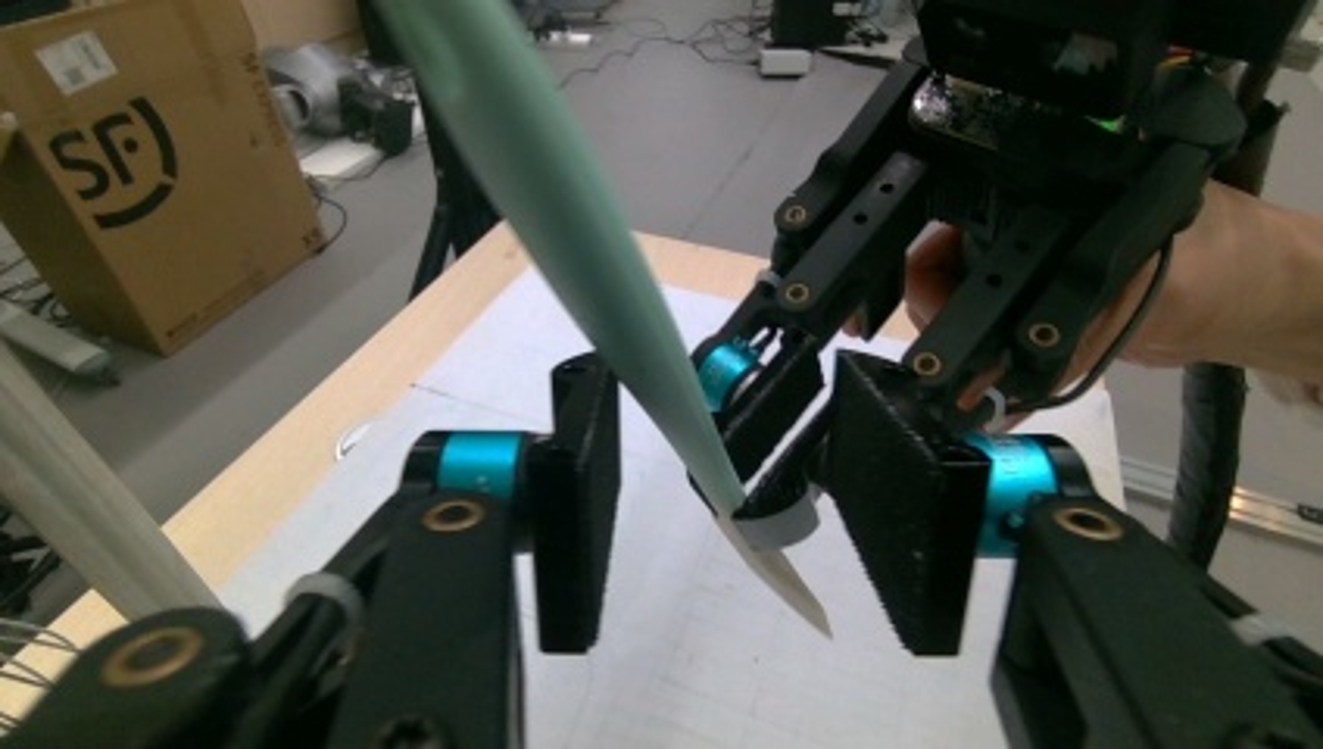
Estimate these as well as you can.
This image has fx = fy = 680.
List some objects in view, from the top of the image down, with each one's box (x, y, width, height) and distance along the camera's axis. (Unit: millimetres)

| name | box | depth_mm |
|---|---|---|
| brown cardboard box | [0, 0, 325, 353] | 1359 |
| white sheet | [222, 272, 898, 477] | 367 |

